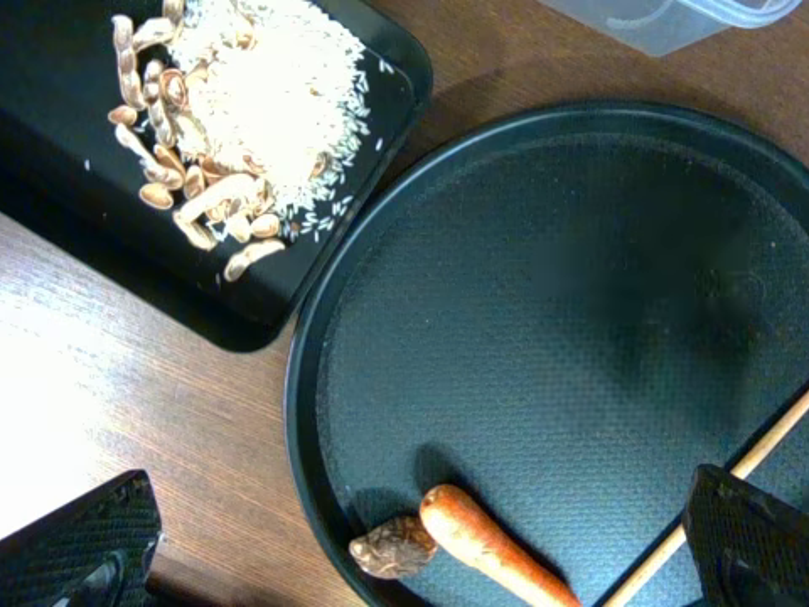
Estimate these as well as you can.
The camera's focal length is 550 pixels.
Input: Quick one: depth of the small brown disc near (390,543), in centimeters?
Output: The small brown disc near (390,543) sits about 33.6 cm away.
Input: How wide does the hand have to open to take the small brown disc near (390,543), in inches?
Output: Looks like 1.8 in.
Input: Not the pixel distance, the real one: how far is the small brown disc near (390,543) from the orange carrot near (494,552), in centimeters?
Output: Estimated: 6.4 cm.
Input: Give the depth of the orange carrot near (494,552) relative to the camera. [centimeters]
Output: Maybe 33.4 cm.
